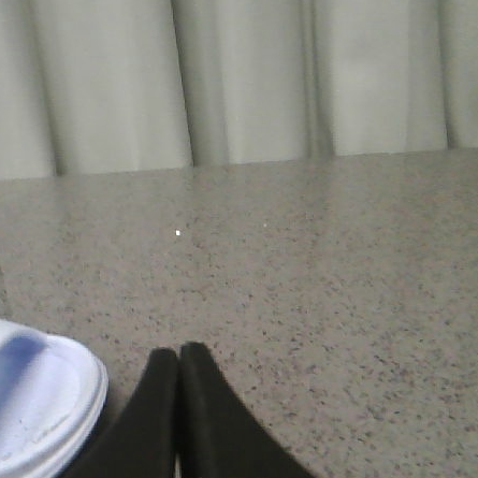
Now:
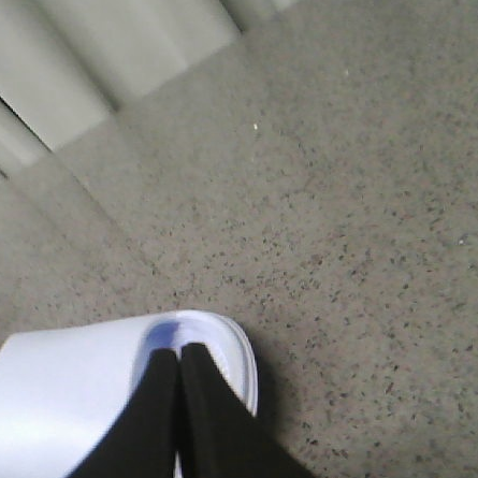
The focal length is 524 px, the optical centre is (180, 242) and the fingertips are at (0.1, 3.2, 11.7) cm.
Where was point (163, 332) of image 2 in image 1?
[24, 350]
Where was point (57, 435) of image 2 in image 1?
out of view
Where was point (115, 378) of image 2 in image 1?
out of view
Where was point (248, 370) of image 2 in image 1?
[91, 409]
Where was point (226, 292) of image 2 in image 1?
[97, 345]
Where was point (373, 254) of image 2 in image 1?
[236, 356]
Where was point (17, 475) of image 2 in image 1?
out of view
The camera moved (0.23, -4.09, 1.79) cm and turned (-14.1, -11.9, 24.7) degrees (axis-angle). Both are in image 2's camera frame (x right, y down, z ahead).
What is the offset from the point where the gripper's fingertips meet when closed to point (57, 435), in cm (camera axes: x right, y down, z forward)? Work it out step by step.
Same point in image 1: out of view, so can't triangulate
Depth ≈ 21.4 cm
Right of the camera = (x - centre x) * depth / focal length = (57 - 180) * 21.4 / 524 = -5.0 cm
Down from the camera = (y - centre y) * depth / focal length = (435 - 242) * 21.4 / 524 = 7.9 cm
Offset = (right, down, depth) - fingertips = (-5.0, 7.9, 21.4) - (0.1, 3.2, 11.7) = (-5.1, 4.7, 9.7) cm
Would the fingertips close on that exact spot? no
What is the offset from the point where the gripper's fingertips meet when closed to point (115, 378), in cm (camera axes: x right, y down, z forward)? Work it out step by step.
Same point in image 1: out of view, so can't triangulate
Depth ≈ 22.2 cm
Right of the camera = (x - centre x) * depth / focal length = (115 - 180) * 22.2 / 524 = -2.8 cm
Down from the camera = (y - centre y) * depth / focal length = (378 - 242) * 22.2 / 524 = 5.8 cm
Offset = (right, down, depth) - fingertips = (-2.8, 5.8, 22.2) - (0.1, 3.2, 11.7) = (-2.9, 2.6, 10.5) cm
Would the fingertips close on that exact spot? no
